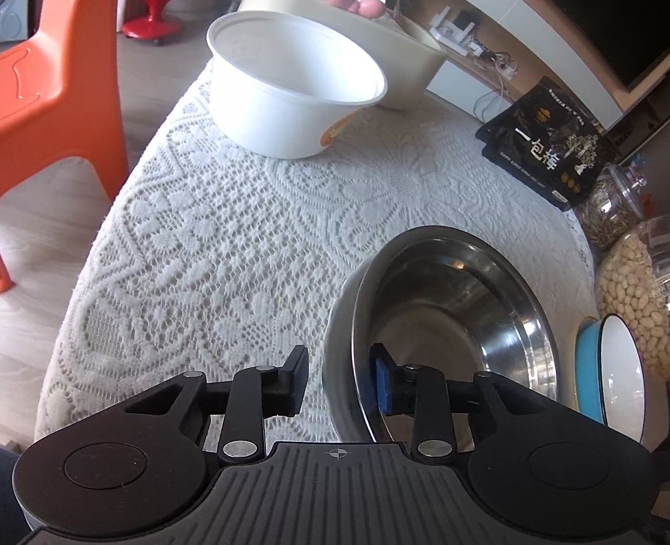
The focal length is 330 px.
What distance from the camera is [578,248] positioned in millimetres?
465

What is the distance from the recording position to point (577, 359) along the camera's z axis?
200 millimetres

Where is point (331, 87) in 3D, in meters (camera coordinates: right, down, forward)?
(-0.004, -0.176, 0.280)

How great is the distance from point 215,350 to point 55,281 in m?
0.545

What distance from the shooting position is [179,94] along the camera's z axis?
80.0 cm

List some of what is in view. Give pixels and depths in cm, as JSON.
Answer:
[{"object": "table", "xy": [230, 245], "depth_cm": 20.2}, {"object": "steel bowl", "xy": [465, 299], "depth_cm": 22.5}]

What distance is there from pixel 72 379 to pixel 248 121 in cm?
19.9

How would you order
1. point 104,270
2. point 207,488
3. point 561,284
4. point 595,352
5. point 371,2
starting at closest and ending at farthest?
point 207,488 < point 104,270 < point 595,352 < point 371,2 < point 561,284

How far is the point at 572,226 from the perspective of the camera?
491 mm

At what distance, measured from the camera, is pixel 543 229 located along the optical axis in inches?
16.28

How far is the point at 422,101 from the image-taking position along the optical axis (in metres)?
0.437

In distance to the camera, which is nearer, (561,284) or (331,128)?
(331,128)

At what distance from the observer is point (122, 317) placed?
0.152 m

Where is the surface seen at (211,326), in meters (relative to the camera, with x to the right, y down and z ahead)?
(-0.069, 0.030, 0.174)

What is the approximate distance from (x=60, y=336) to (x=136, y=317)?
50 mm

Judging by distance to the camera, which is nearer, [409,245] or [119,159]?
[409,245]

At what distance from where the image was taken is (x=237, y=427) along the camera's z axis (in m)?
0.067

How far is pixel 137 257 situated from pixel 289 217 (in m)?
0.109
